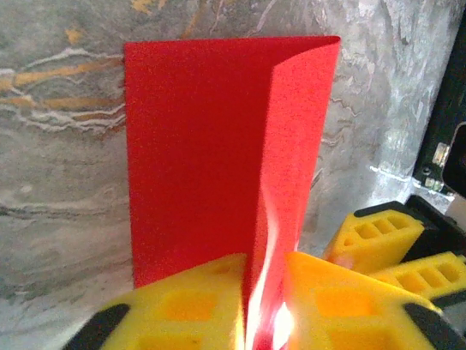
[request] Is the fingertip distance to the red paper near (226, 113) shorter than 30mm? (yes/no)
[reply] No.
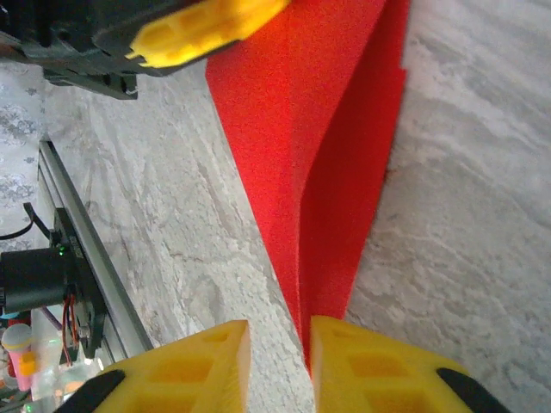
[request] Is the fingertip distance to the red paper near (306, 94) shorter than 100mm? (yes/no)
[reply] Yes.
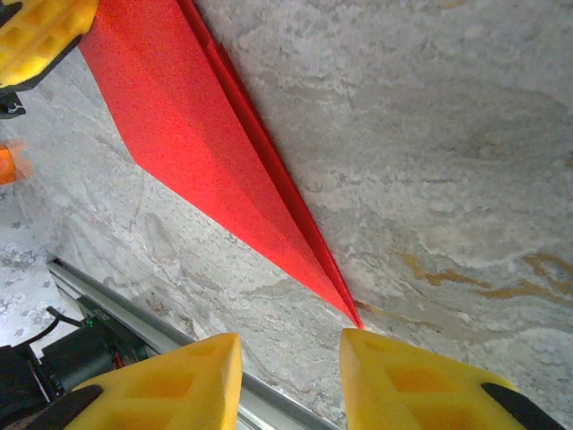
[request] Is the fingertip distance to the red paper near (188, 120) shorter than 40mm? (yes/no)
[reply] No.
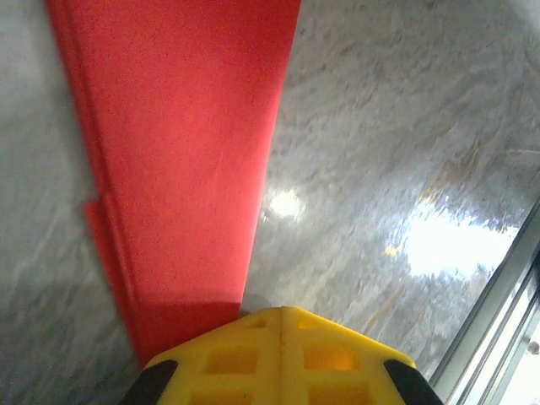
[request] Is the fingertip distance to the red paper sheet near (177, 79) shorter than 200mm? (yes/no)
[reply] Yes.
